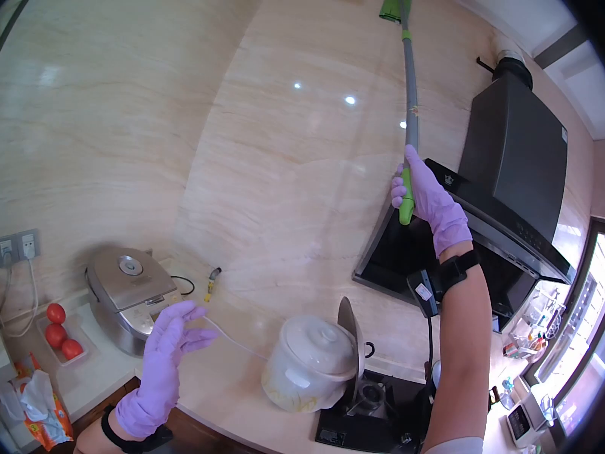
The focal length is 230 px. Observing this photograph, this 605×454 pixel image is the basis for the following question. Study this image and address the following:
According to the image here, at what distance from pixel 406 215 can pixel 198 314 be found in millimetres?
324

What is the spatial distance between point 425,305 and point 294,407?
54.9 centimetres

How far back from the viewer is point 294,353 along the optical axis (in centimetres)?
56.6

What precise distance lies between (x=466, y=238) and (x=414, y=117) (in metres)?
0.25

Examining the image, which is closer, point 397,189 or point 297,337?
point 397,189

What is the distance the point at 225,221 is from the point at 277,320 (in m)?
0.49

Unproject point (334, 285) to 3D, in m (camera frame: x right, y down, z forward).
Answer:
(0.132, 0.242, 0.934)

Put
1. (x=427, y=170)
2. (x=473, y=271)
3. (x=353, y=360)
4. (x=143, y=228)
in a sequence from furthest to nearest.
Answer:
(x=143, y=228) → (x=353, y=360) → (x=427, y=170) → (x=473, y=271)

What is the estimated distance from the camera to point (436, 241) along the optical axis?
29.8cm

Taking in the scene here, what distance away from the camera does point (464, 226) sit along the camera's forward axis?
0.26m

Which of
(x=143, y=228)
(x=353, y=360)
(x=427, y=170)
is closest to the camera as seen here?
(x=427, y=170)

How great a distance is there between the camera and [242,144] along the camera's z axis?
0.91 meters

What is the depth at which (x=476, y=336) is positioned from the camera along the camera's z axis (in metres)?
0.19

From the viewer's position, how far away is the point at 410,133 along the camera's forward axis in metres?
0.37

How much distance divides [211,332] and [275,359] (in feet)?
1.33

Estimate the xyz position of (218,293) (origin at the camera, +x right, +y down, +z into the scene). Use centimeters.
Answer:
(-39.2, 31.6, 102.0)

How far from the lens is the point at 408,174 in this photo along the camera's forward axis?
341 millimetres

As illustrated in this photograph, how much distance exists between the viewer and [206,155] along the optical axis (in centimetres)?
94.0

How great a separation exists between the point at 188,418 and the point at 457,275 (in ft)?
2.64

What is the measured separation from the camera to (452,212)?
0.27 meters

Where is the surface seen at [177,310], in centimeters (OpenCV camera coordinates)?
(-14.7, 10.1, 23.6)

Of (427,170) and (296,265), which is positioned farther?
(296,265)

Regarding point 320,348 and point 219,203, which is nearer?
point 320,348
